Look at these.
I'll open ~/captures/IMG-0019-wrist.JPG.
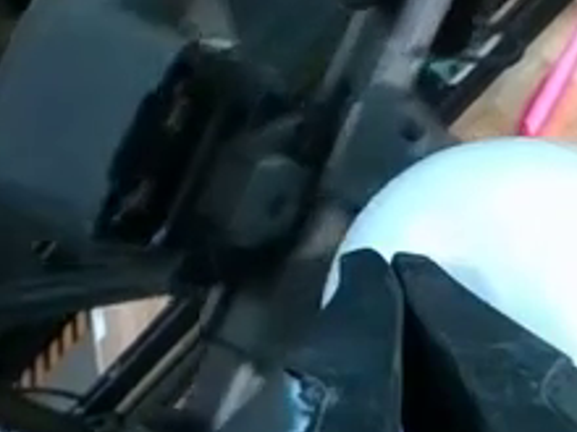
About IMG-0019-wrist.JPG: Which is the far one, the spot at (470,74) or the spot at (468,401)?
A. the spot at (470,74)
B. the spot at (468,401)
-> A
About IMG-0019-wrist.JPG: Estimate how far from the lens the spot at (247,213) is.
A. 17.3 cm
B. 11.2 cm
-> A
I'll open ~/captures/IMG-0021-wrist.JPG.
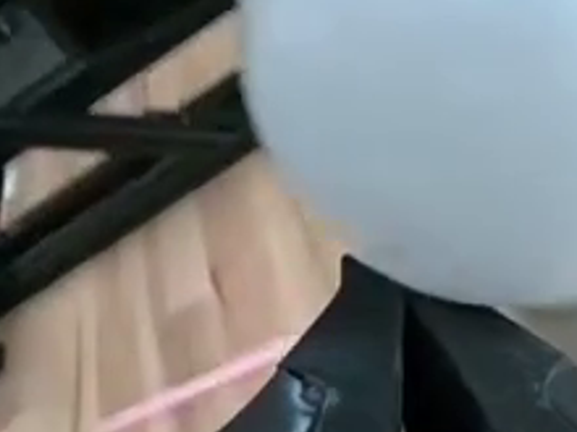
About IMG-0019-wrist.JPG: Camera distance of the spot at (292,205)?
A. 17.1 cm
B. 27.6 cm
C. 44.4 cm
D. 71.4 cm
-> A
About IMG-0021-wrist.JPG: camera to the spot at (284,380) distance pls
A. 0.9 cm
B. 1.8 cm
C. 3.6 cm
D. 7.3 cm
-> D
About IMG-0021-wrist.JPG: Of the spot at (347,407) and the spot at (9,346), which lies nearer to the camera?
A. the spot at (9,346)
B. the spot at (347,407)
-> B
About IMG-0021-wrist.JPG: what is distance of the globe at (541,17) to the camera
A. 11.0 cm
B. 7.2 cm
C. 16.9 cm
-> B
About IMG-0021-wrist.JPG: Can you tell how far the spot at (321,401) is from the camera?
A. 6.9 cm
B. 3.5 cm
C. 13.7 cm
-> A
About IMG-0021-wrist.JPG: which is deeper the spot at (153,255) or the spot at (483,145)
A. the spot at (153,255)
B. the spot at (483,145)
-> A
